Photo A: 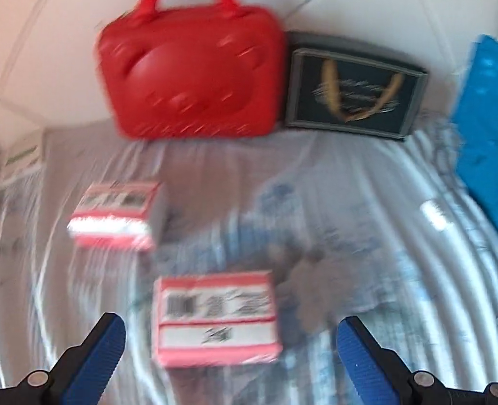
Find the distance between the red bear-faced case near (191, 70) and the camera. 398mm
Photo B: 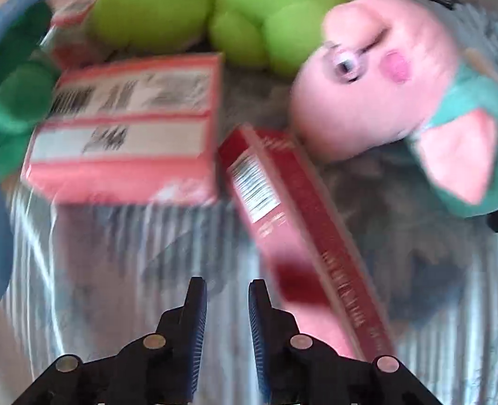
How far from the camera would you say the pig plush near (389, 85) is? 135mm
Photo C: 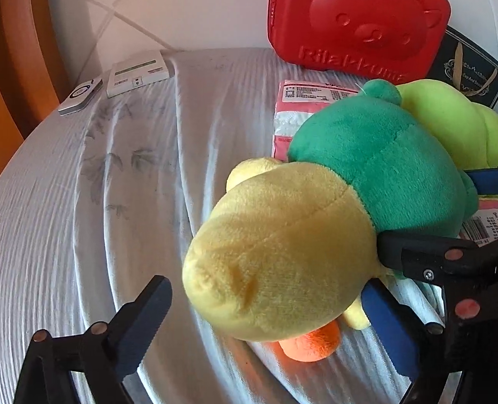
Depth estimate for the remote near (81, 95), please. 298mm
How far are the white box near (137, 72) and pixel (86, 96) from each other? 97mm
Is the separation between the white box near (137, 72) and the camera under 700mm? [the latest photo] yep
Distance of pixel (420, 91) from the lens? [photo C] 169mm
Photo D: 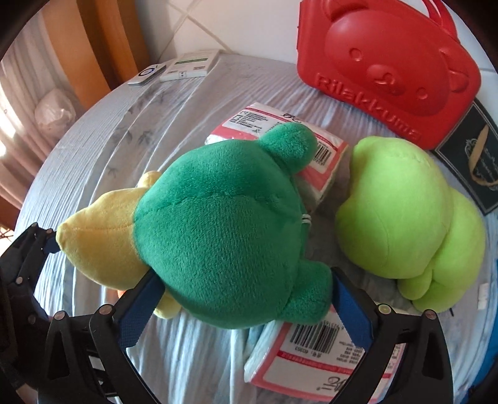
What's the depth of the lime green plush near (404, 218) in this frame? 88mm
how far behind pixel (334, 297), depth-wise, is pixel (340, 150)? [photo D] 50mm
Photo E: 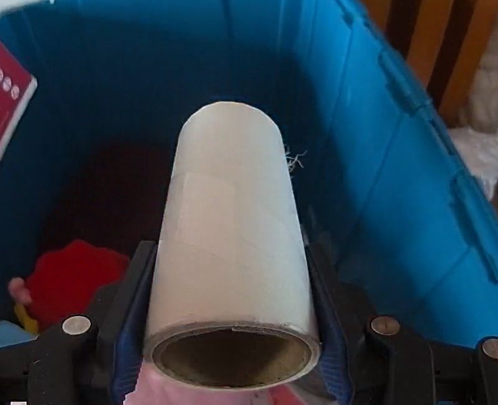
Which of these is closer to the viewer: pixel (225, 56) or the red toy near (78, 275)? the red toy near (78, 275)
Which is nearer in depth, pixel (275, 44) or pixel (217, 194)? pixel (217, 194)
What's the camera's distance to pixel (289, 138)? 515mm
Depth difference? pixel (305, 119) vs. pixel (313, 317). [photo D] 161mm
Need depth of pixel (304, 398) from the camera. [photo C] 102mm
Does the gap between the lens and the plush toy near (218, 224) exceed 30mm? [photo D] yep
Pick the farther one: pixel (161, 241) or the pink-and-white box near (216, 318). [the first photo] pixel (161, 241)
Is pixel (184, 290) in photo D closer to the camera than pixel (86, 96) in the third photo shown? yep
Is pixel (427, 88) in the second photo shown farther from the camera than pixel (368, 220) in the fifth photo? nope
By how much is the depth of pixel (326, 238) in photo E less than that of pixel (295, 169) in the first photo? 81mm
